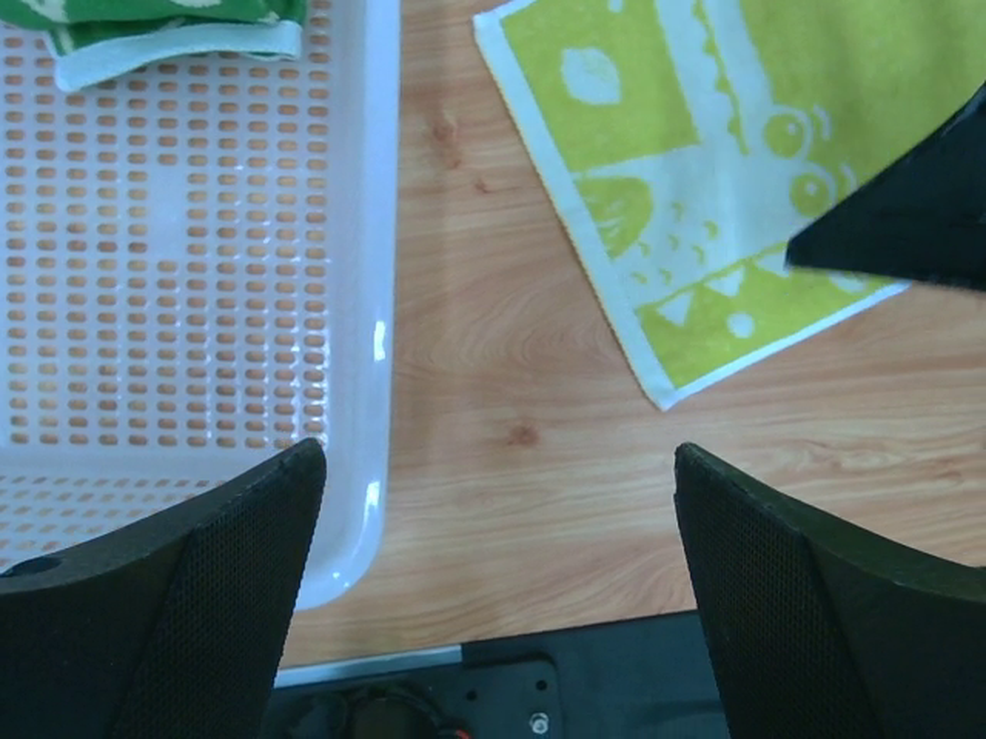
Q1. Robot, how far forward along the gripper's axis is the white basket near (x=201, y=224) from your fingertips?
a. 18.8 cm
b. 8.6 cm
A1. a

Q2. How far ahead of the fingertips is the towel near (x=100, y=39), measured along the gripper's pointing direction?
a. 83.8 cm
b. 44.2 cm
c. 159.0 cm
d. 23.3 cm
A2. d

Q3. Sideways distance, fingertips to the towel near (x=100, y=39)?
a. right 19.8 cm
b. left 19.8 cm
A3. b

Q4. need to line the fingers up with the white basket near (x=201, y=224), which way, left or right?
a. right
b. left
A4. b

